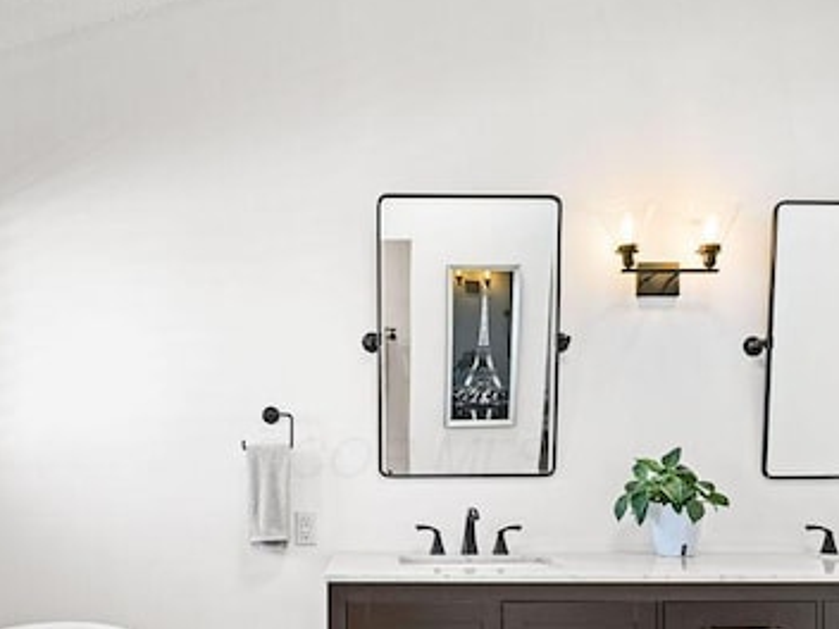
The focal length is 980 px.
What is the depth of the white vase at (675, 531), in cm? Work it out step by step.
Endpoints: (670, 505), (670, 557)
True size ≈ 15.7 cm
Size in the image = 557 - 505 = 52 px
Distance = focal length × true size / size in the image = 980 × 15.7 / 52 = 295.9 cm
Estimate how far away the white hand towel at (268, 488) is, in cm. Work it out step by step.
Endpoints: (267, 443), (269, 545)
True size ≈ 31.7 cm
Size in the image = √((269 - 267)² + (545 - 443)²) = 102 px
Distance = focal length × true size / size in the image = 980 × 31.7 / 102 = 304.6 cm
